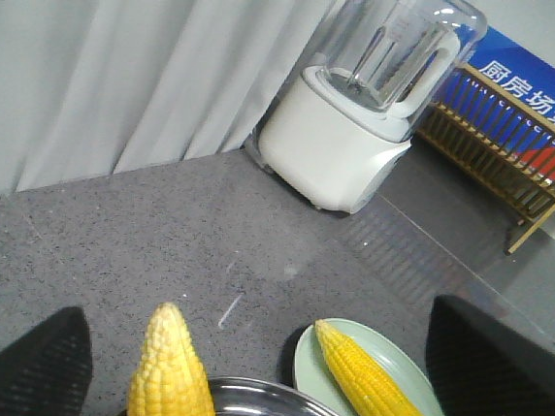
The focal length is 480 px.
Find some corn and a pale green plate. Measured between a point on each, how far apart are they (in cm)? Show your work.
Corn: at (383, 407), depth ~ 46.7 cm
Pale green plate: at (312, 377), depth ~ 49.6 cm
Offset across the image ~ 6.7 cm
Depth offset = 49.6 - 46.7 = 2.9 cm
Straight-line distance = sqrt(offset across the image**2 + depth offset**2) = sqrt(6.7**2 + 2.9**2) = 7.3 cm
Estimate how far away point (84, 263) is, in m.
0.469
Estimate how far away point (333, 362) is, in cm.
49.6
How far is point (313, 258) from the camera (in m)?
0.675
